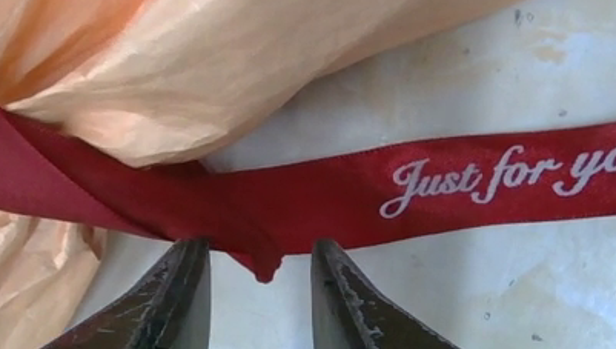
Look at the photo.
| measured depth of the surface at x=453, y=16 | 165 millimetres |
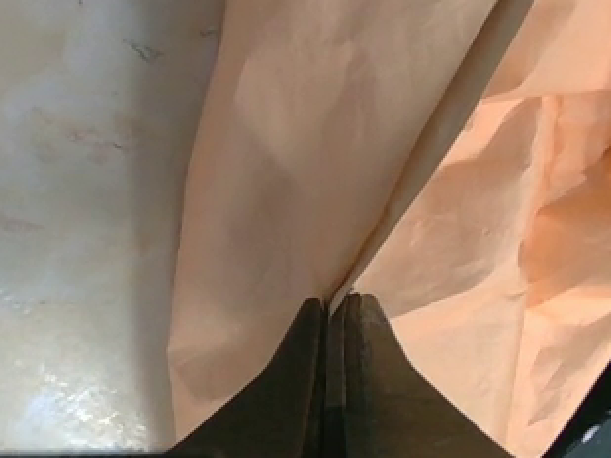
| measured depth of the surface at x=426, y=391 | 102 millimetres |
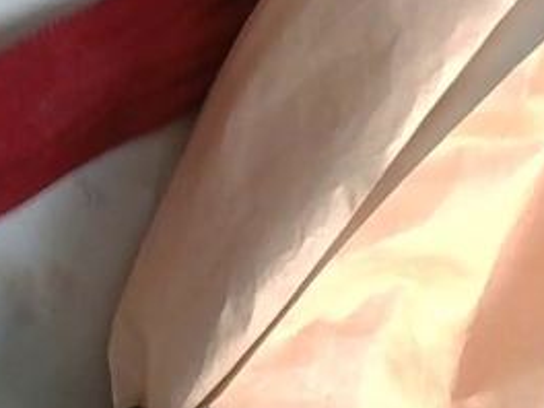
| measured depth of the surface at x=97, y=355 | 145 millimetres |
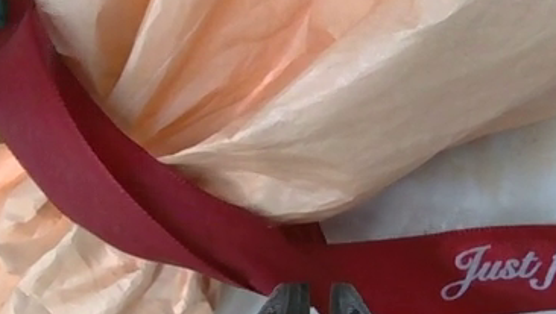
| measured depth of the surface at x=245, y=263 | 152 millimetres |
